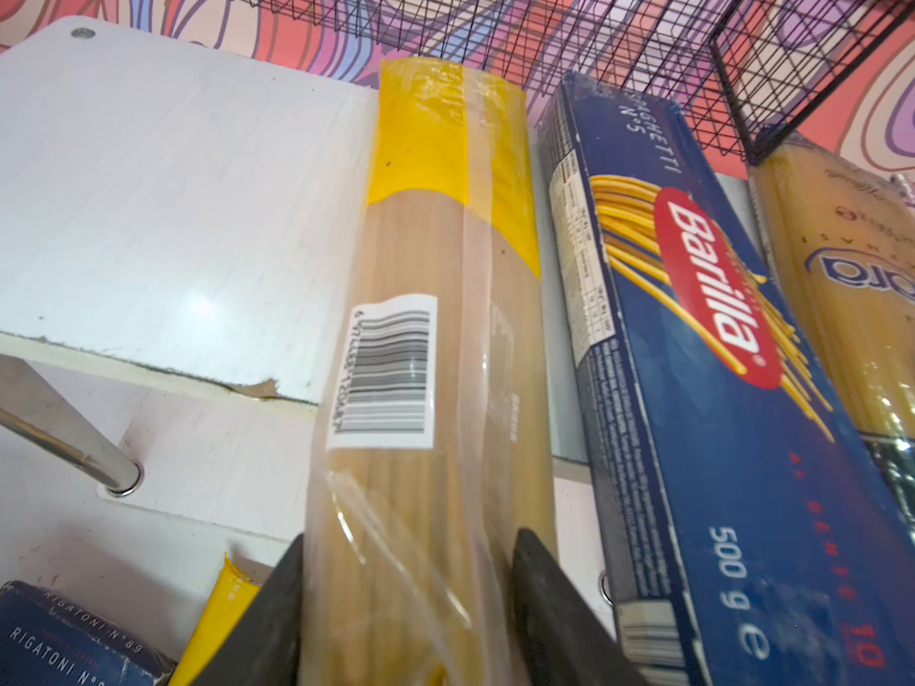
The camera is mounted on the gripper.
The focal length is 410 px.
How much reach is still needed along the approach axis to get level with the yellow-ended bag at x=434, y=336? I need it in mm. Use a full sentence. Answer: The approach-axis offset between the TCP and the yellow-ended bag at x=434, y=336 is 35 mm.
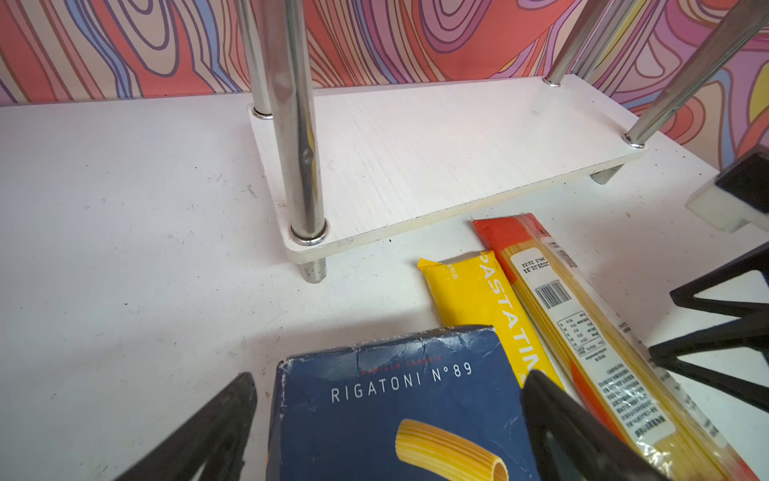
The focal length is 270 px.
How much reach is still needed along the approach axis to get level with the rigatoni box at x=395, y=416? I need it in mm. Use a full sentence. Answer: The approach-axis offset between the TCP and the rigatoni box at x=395, y=416 is 29 mm.
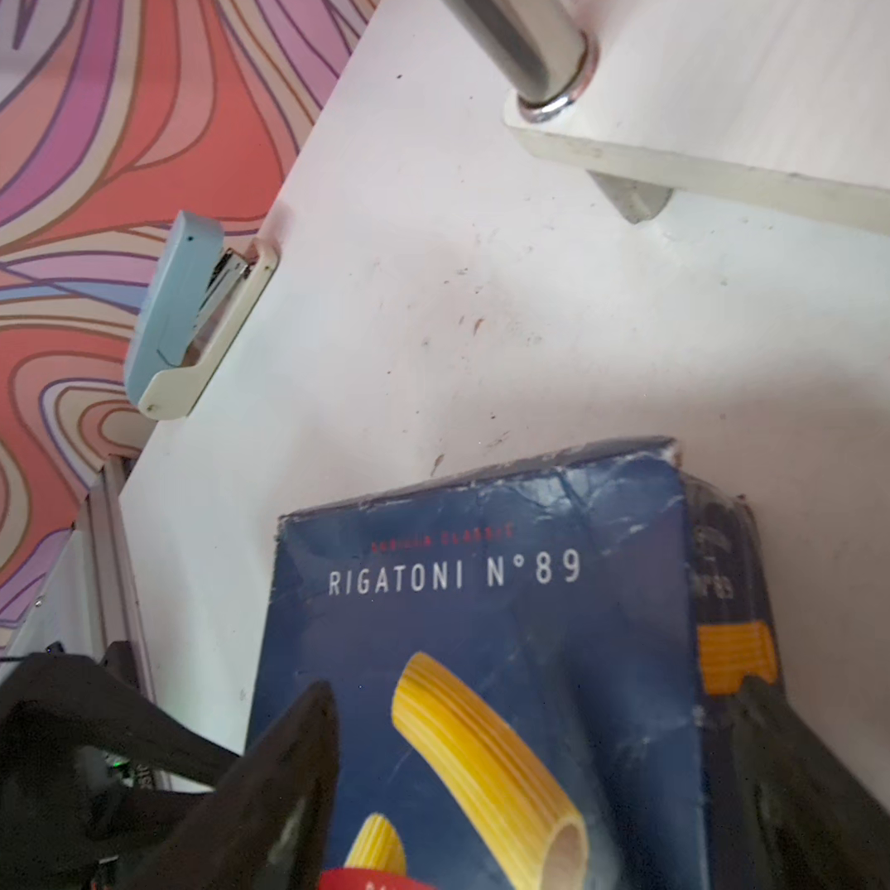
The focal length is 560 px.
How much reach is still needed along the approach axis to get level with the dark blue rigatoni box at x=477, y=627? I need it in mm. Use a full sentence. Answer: The approach-axis offset between the TCP and the dark blue rigatoni box at x=477, y=627 is 32 mm.
